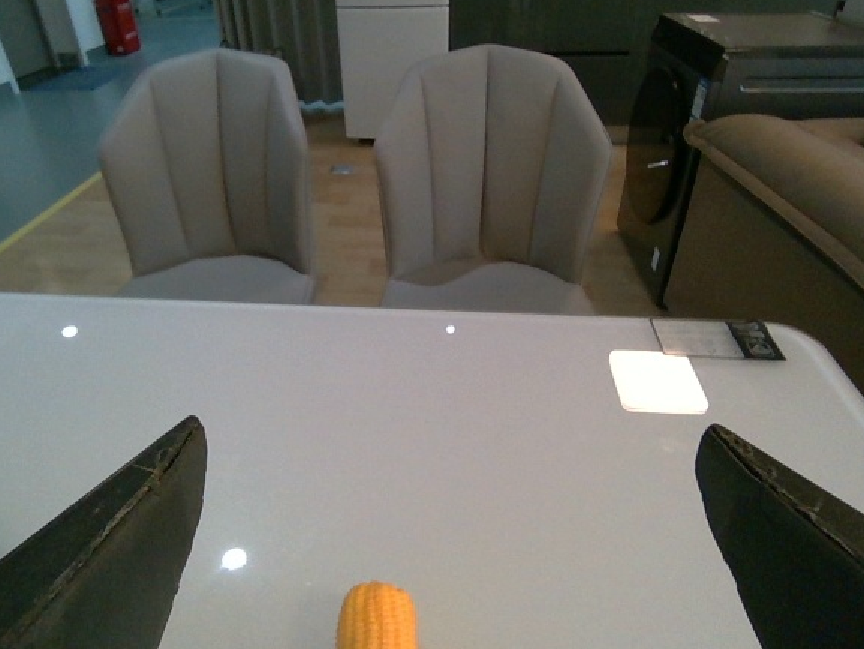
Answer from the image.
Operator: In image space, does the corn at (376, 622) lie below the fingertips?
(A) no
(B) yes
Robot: B
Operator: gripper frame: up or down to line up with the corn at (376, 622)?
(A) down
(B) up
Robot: A
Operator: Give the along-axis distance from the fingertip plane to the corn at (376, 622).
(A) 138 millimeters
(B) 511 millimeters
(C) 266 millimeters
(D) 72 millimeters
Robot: A
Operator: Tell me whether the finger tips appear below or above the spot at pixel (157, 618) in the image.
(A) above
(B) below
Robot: A
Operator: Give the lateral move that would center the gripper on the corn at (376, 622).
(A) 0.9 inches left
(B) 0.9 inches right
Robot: A
